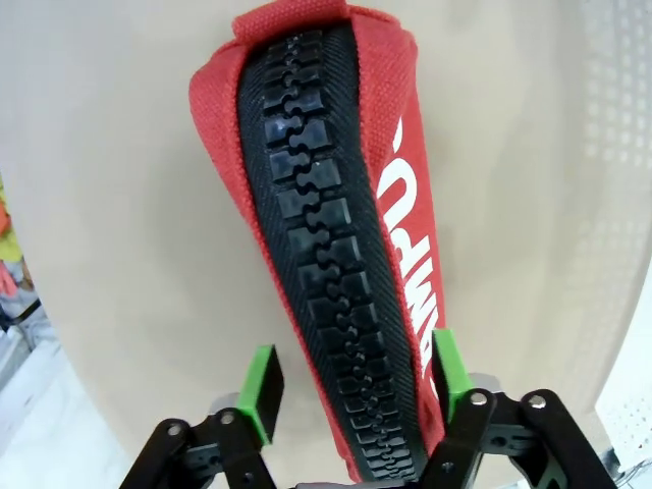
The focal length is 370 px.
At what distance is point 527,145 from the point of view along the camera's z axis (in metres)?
0.167

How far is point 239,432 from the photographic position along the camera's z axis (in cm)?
9.0

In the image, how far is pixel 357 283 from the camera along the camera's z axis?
2.97 inches

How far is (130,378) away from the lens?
0.738ft

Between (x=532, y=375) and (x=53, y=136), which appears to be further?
(x=532, y=375)

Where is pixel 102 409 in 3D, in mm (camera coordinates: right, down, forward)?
(-182, 127, 240)

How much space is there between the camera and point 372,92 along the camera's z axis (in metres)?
0.072

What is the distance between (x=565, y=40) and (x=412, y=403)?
0.189 meters

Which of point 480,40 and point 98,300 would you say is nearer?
point 480,40

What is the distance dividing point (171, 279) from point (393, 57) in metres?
0.166

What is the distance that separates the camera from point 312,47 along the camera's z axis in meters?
0.071

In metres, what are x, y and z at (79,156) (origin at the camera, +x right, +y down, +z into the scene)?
(-0.133, -0.050, 0.162)

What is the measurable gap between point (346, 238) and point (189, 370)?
0.193m

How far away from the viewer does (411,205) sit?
0.487ft

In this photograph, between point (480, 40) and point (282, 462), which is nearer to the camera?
point (480, 40)

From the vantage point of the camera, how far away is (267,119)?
0.224ft

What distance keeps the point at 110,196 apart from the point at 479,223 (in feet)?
0.645

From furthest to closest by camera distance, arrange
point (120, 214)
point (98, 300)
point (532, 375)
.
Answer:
point (532, 375) → point (98, 300) → point (120, 214)

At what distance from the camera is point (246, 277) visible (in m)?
0.194

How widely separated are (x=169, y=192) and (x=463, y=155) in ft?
0.482

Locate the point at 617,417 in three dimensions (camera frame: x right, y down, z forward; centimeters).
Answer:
(24.2, 13.9, 21.8)

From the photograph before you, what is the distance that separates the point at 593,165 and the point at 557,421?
0.160 metres

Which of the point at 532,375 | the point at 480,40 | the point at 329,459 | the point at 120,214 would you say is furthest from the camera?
the point at 329,459
